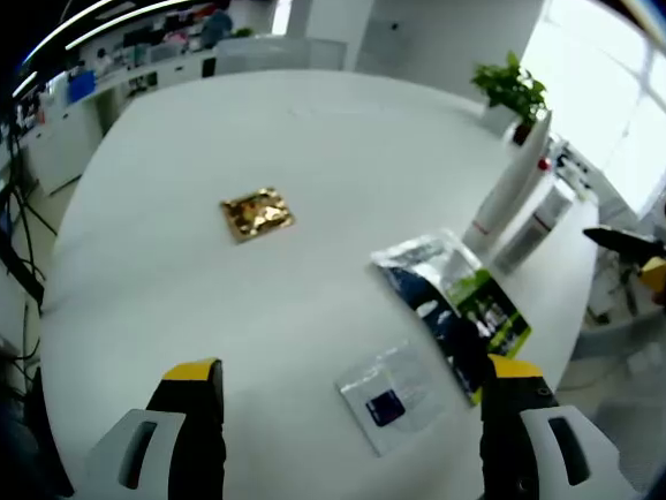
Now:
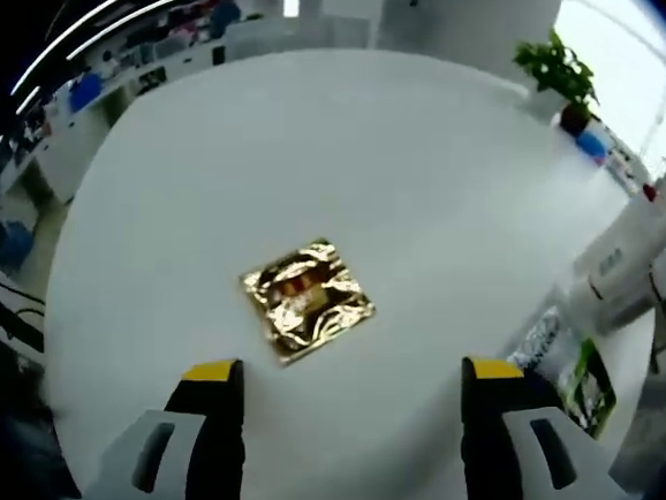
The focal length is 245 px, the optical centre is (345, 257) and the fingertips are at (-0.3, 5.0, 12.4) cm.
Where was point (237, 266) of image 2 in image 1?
[218, 198]
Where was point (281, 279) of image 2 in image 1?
[244, 204]
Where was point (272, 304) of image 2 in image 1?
[236, 215]
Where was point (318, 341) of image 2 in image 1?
[260, 232]
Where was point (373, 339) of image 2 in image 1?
[293, 233]
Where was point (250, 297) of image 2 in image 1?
[224, 212]
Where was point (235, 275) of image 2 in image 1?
[216, 202]
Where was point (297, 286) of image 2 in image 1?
[252, 206]
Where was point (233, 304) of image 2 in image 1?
[212, 216]
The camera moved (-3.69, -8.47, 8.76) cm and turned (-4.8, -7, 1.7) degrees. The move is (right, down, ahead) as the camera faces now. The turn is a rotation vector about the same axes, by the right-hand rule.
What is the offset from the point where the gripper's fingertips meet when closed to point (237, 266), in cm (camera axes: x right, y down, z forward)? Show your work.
Same point in image 1: (218, 198)
Lens distortion: too large to triangulate
Depth ~ 15.1 cm
Right of the camera ~ -7.1 cm
Down from the camera ~ 0.6 cm
From the fingertips = (right, down, depth) - fingertips = (-7.1, 0.6, 15.1) - (-0.3, 5.0, 12.4) = (-6.8, -4.4, 2.7) cm
Is that point where the fingertips would close? no
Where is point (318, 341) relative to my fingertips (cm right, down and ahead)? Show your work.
Same point in image 1: (260, 232)
Lens distortion: small
With the camera's turn undone = (260, 232) rotated by (4.8, 7, -1.7) degrees = (291, 214)
Disparity in y = 214 - 341 = -127 px
Pixels from centre = 214 - 257 = -43 px
Depth = (focal length * move down - pixels from centre * move ahead) / disparity = (245 * (-8.47) - (-43) * 8.76) / (-127) = (-2075.15 - (-376.68)) / (-127) = -1698.47 / (-127) = 13.4 cm
Right of the camera ~ -1.5 cm
Down from the camera ~ 4.8 cm
From the fingertips = (right, down, depth) - fingertips = (-1.5, 4.8, 13.4) - (-0.3, 5.0, 12.4) = (-1.2, -0.2, 1.0) cm
Is that point where the fingertips would close? maybe
